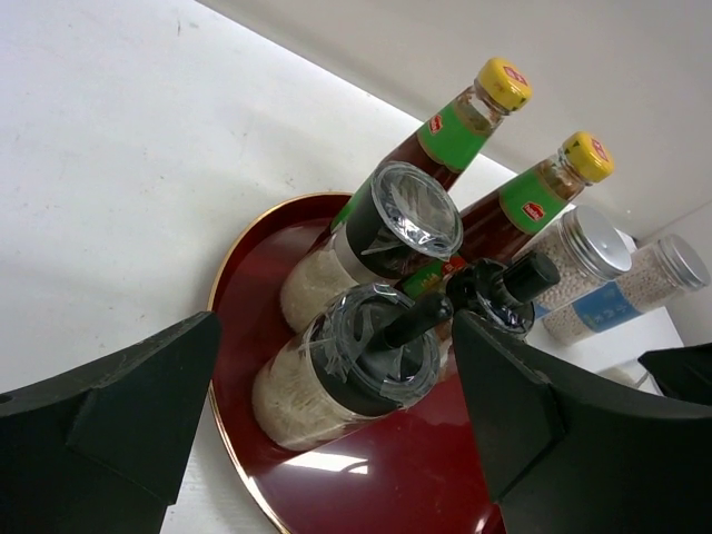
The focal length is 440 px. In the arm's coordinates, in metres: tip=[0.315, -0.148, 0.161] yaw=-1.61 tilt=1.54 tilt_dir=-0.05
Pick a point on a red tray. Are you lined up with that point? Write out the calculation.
Red tray: at (402, 475)
Going straight down, the gripper lands at: (219, 422)
Error right in the picture ≈ 0.138 m
Error up in the picture ≈ -0.006 m
Picture right, in the arm's axes = (cos(yaw), sin(yaw)) = (cos(-1.61), sin(-1.61)) = (-0.039, -0.999)
Picture up, in the arm's axes = (-sin(yaw), cos(yaw)) = (0.999, -0.039)
Move = error right · picture right + error up · picture up = 0.138 · (-0.039, -0.999) + (-0.006) · (0.999, -0.039) = (-0.011, -0.138) m
Goal = tip + move = (0.315, -0.148) + (-0.011, -0.138) = (0.304, -0.286) m
Distance to move = √((-0.011)² + (-0.138)²) = 0.138 m
Lined up (within 0.02 m)? 0.138 ≥ 0.02, so no
